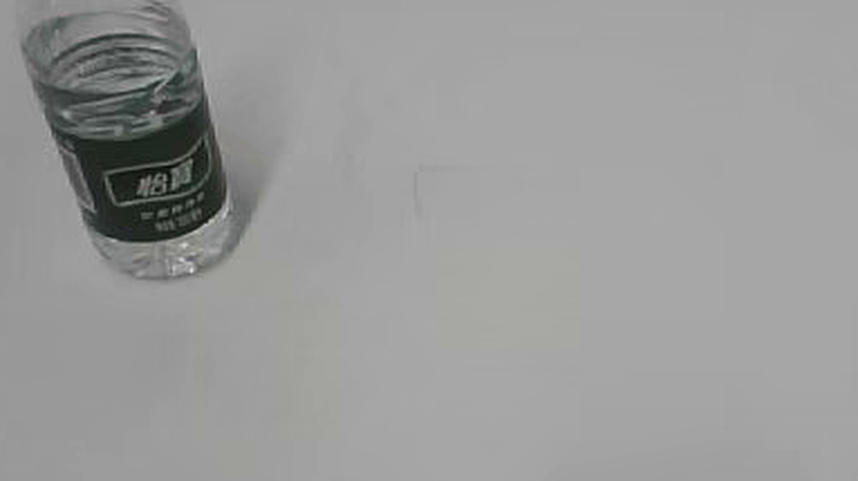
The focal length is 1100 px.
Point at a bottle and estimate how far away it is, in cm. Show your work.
Location: (128, 115)
Opposite edges: (36, 94), (192, 36)
Size in pixels = sqrt((192 - 36)**2 + (94 - 36)**2) = 166 px
True size ~ 5.7 cm
Distance from the camera = focal length * true size / size in pixels = 1100 * 5.7 / 166 = 37.8 cm
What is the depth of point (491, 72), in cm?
57.7
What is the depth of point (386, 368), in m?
0.445
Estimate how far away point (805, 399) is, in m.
0.458
